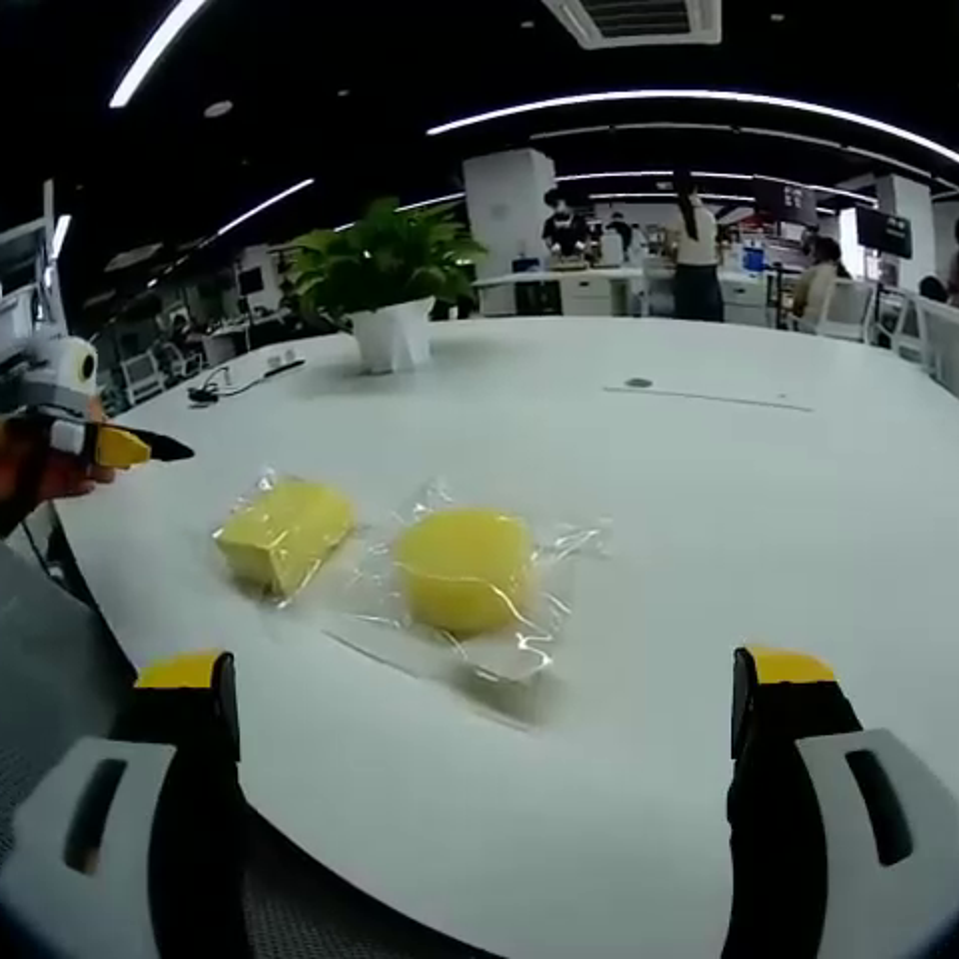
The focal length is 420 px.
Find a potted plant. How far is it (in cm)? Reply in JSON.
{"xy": [372, 274], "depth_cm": 65.5}
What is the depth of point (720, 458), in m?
0.35
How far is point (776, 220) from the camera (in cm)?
209.9
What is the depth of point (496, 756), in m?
0.16
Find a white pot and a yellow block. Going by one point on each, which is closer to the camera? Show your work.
White pot: at (390, 334), depth: about 71.5 cm
Yellow block: at (462, 558), depth: about 22.5 cm
Compare the depths: 22.5 < 71.5
Closer: yellow block
